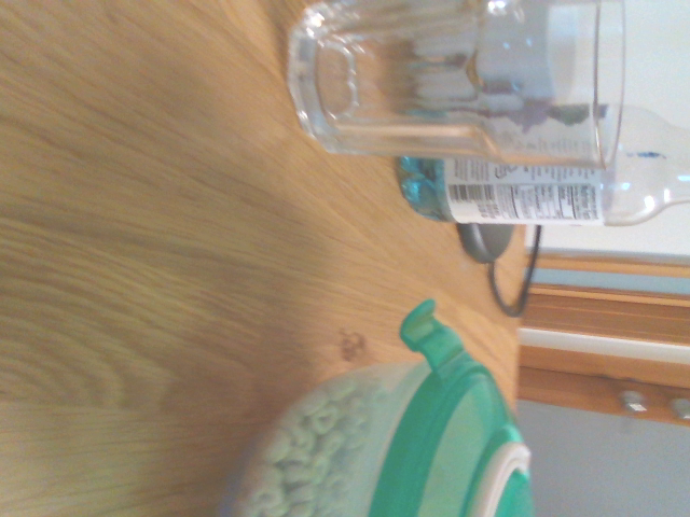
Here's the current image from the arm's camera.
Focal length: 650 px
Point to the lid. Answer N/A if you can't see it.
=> (453,452)
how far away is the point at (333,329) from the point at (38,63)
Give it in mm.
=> 202
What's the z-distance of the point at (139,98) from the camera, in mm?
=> 237
